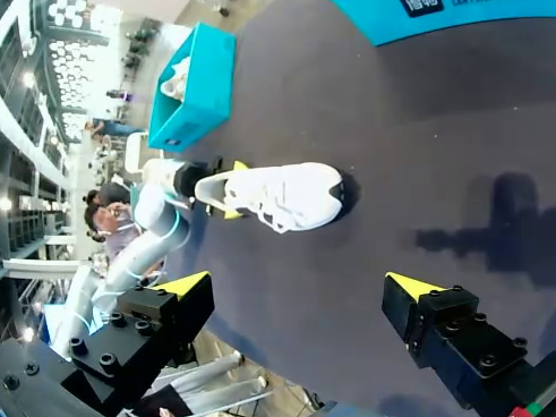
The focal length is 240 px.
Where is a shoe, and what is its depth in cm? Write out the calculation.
Pixel: (291, 197)
Opposite edges: (266, 168), (273, 229)
Apparent size = √((273 − 266)² + (229 − 168)²) = 61 px
Physical size ≈ 9.5 cm
Distance from the camera = focal length × physical size ÷ apparent size = 240 × 9.5 ÷ 61 = 37.4 cm
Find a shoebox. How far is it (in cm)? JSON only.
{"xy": [178, 124], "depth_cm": 58.7}
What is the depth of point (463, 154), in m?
0.247
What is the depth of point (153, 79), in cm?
443.4
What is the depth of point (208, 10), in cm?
291.7
